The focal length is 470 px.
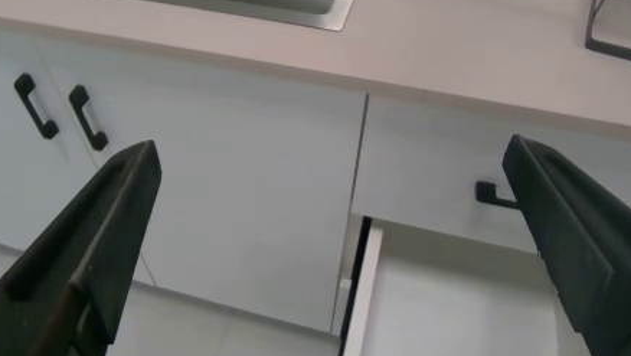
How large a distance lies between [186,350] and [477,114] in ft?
2.713

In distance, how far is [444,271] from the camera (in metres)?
0.759

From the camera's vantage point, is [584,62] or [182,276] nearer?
[584,62]

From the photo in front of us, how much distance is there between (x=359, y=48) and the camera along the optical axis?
16.61 inches

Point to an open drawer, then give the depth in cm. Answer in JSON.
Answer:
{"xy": [460, 329], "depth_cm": 70.2}

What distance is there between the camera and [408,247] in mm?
781

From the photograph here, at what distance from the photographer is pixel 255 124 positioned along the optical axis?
485 millimetres

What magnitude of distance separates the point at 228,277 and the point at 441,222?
0.399 metres

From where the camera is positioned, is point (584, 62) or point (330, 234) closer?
point (584, 62)

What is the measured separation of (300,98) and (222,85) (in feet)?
0.257

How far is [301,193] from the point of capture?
0.563 metres

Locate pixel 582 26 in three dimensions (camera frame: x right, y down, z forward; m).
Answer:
(0.271, -0.154, 0.477)

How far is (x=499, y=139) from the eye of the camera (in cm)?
43.1

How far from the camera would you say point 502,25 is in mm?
465

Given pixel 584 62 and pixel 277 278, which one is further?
pixel 277 278

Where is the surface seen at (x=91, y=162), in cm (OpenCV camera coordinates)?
(-30.5, -2.1, 61.5)

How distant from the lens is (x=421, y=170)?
489 millimetres

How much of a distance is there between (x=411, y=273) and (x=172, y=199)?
1.284 feet
